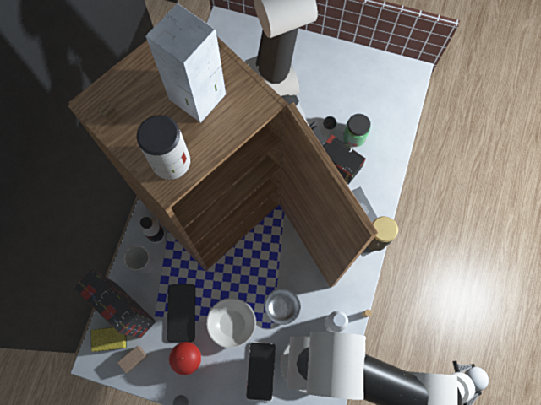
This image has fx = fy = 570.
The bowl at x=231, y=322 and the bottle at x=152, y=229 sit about 1.1 ft from each other.
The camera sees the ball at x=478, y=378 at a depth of 4.5 ft.
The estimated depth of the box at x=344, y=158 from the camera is 5.1 ft.
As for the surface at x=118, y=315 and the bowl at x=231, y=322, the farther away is the bowl at x=231, y=322.
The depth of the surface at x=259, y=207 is 5.2 ft.
